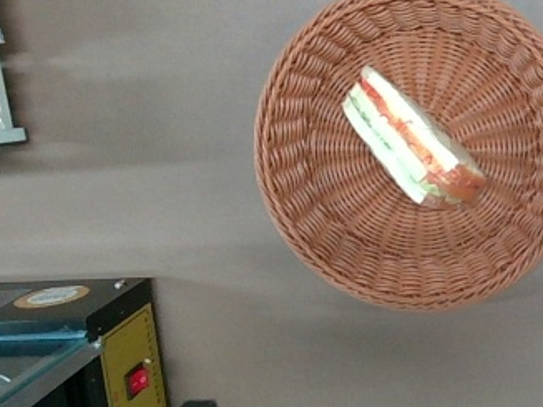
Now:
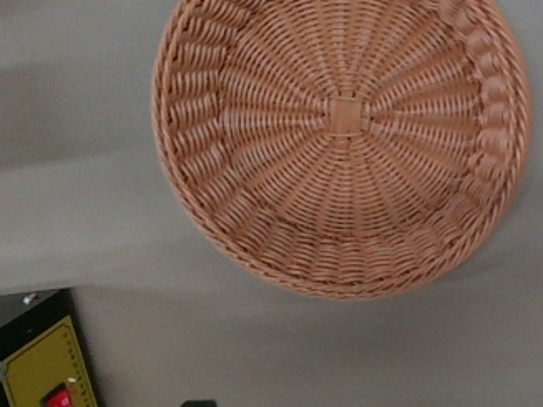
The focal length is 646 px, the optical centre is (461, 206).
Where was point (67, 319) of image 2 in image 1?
[148, 306]
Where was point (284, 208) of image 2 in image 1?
[354, 223]
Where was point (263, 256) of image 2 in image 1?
[334, 264]
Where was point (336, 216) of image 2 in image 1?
[399, 235]
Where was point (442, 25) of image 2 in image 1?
[511, 77]
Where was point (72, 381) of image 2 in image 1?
[147, 362]
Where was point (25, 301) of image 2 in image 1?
[116, 286]
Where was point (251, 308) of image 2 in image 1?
[312, 310]
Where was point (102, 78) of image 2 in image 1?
[206, 96]
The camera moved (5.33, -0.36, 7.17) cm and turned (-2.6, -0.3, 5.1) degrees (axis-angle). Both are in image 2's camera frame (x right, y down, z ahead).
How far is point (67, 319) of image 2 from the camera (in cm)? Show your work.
Match in image 1: (148, 306)
Lens distortion: small
Corrected for the turn = (148, 306) rotated by (2.6, 0.3, -5.1) degrees = (163, 303)
Shift in x = 163 − 67 = 96 px
Pixels from centre = 163 − 461 = -298 px
Depth = (focal length × move right − pixels from centre × move ahead) ÷ shift = (646 × 5.33 − (-298) × 7.17) ÷ 96 = (3443.18 − (-2136.66)) ÷ 96 = 5579.84 ÷ 96 = 58.1 cm
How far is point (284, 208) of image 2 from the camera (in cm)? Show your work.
Match in image 1: (354, 223)
Lens distortion: small
Corrected for the turn = (354, 223) rotated by (2.6, 0.3, -5.1) degrees = (358, 203)
Shift in x = 358 − 284 = 74 px
Pixels from centre = 358 − 461 = -103 px
Depth = (focal length × move right − pixels from centre × move ahead) ÷ shift = (646 × 5.33 − (-103) × 7.17) ÷ 74 = (3443.18 − (-738.51)) ÷ 74 = 4181.69 ÷ 74 = 56.5 cm
